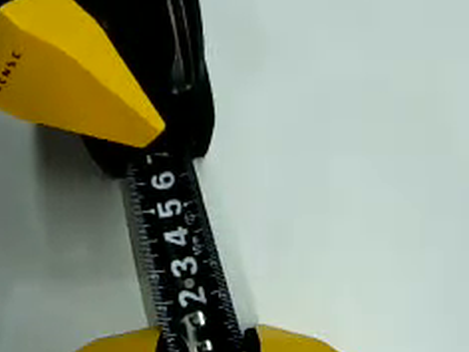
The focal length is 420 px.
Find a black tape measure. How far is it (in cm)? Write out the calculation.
Pixel: (173, 245)
Endpoints: (140, 271), (214, 250)
Apparent size = √((214 - 140)² + (271 - 250)²) = 77 px
Real size ≈ 2.3 cm
Distance = focal length · real size / apparent size = 420 · 2.3 / 77 = 12.5 cm
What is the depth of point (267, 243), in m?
0.143
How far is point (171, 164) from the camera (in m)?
0.133
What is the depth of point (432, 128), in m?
0.163
